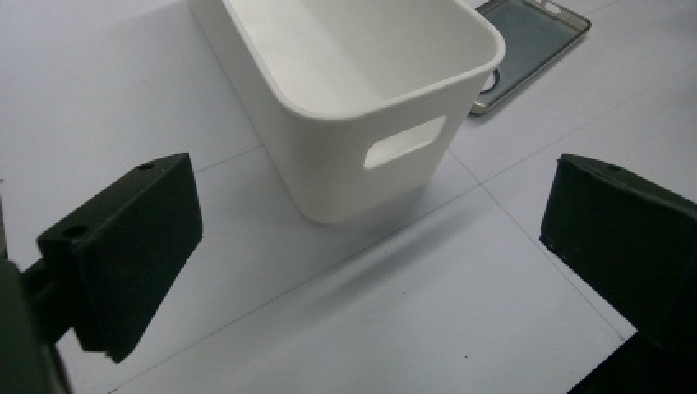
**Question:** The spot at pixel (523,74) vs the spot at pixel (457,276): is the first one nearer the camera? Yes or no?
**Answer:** no

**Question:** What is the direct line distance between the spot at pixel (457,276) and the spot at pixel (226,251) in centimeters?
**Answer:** approx 12.3 cm

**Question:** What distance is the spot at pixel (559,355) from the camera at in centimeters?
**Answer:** 17.0 cm, roughly.

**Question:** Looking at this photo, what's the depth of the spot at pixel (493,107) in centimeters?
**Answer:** Roughly 25.4 cm from the viewpoint.

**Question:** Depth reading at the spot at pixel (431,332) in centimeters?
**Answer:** Approximately 17.2 cm.

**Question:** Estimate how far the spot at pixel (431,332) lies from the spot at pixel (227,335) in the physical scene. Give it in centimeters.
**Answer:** 9.7 cm

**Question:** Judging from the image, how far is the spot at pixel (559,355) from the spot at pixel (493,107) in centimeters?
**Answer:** Straight line: 16.4 cm.

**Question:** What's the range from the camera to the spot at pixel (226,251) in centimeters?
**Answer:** I'd say 18.8 cm.

